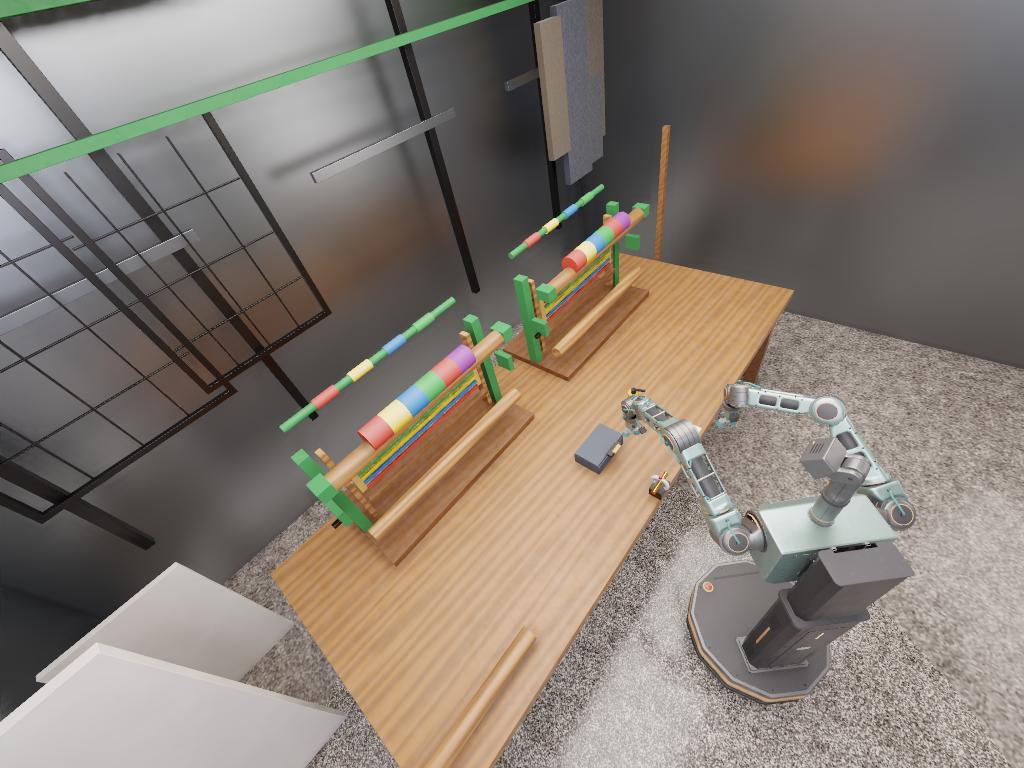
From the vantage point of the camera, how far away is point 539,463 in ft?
6.794

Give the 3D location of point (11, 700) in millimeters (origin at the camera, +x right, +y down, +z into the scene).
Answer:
(-1900, 1202, 1567)

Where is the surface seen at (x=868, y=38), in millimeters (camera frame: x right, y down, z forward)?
(2002, -1941, 2318)

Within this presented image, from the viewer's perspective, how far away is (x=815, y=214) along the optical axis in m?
3.007

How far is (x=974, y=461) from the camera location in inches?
96.10

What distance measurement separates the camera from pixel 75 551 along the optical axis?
6.895 feet

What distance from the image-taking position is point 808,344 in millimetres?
3297

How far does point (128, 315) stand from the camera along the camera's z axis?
5.556 feet

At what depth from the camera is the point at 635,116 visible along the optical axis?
3.385m

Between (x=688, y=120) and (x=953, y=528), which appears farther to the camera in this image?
(x=688, y=120)

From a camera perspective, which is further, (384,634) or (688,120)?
(688,120)

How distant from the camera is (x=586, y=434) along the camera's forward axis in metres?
2.140

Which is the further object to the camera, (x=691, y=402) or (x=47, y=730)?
(x=691, y=402)

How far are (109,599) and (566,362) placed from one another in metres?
2.903

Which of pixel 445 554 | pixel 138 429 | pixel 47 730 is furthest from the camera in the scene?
pixel 138 429

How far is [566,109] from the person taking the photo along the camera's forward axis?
3003mm

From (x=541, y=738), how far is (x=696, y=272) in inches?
114.11

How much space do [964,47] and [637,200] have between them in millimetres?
2073

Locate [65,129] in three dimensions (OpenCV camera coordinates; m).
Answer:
(-1.711, -0.975, 1.581)

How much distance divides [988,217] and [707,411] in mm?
2189

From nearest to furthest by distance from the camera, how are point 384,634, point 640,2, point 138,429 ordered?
point 384,634 → point 138,429 → point 640,2

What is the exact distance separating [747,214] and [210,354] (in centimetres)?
386.6

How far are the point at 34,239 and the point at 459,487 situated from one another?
198.5 cm
